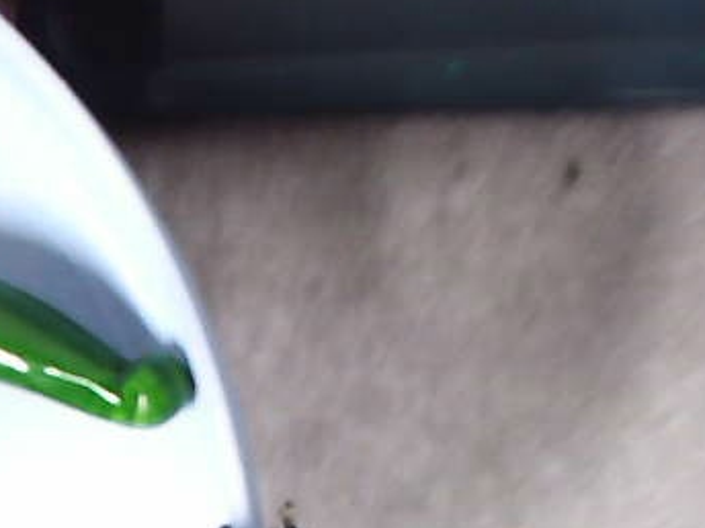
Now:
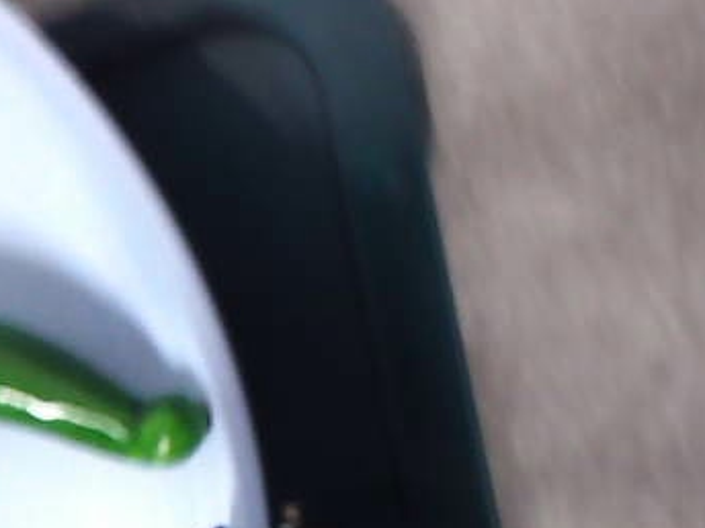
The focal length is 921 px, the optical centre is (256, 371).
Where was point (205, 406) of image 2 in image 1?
moved
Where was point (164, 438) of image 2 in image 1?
moved
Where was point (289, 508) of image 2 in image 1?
moved
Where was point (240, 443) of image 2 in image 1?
moved
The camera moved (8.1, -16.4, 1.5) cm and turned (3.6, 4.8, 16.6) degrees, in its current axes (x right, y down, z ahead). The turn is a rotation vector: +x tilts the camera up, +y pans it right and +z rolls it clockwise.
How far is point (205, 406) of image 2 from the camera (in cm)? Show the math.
Same point in image 1: it moved, so can't triangulate
Depth by eye ≈ 13.3 cm
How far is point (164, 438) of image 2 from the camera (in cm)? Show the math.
Same point in image 1: it moved, so can't triangulate
Depth by eye ≈ 13.0 cm
